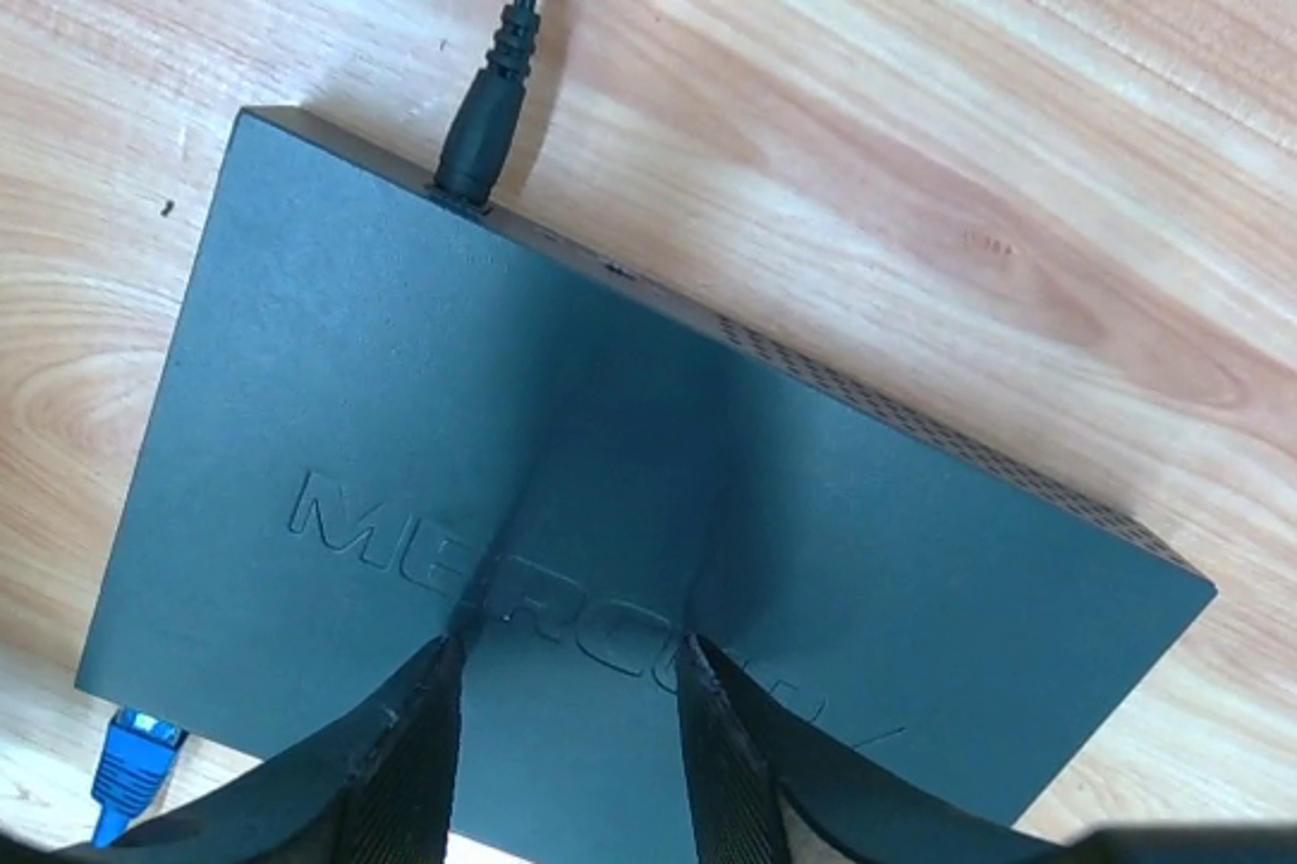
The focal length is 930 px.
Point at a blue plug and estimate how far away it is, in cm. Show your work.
Location: (142, 745)
Edge pixels: (98, 771), (156, 793)
Size in pixels = sqrt((156 - 98)^2 + (793 - 771)^2) = 62 px
Actual size: about 1.2 cm
Distance = focal length * actual size / size in pixels = 930 * 1.2 / 62 = 18.0 cm
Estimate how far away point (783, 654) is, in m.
0.149
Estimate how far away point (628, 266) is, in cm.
14.8
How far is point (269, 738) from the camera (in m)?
0.158
